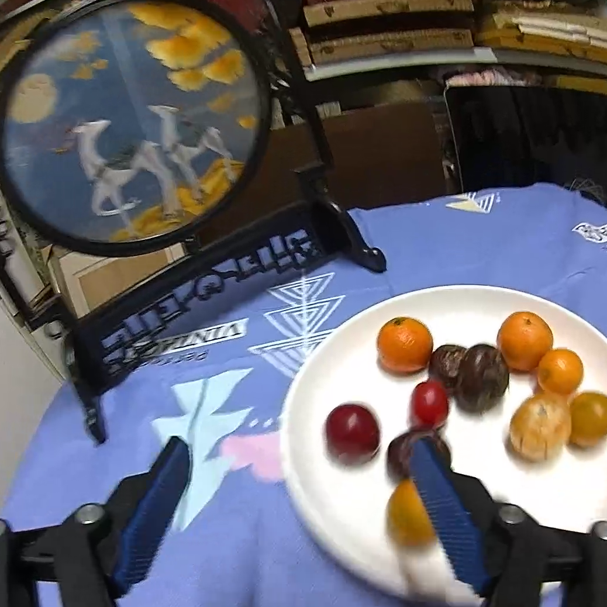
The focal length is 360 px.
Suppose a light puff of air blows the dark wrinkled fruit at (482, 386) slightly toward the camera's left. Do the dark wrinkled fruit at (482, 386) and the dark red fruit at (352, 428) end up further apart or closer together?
closer together
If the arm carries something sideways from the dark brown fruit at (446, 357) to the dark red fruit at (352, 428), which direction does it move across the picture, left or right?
left
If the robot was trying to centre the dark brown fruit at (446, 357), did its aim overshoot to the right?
no
